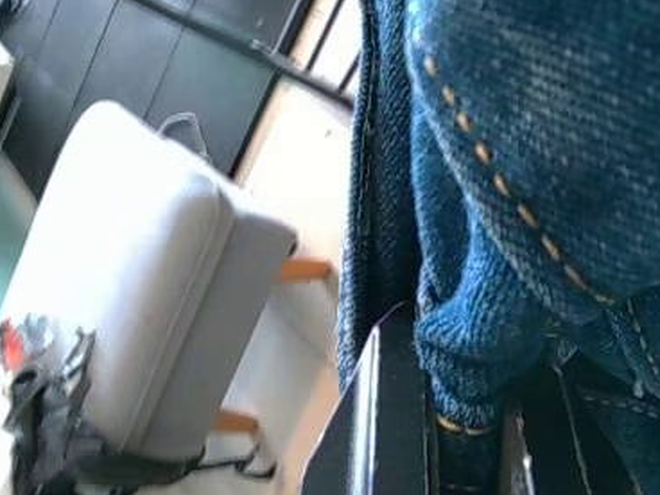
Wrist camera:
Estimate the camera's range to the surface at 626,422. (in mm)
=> The surface at 626,422 sits about 111 mm away.
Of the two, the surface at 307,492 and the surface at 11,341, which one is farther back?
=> It's the surface at 11,341.
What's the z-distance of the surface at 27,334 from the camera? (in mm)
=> Estimated at 1199 mm.
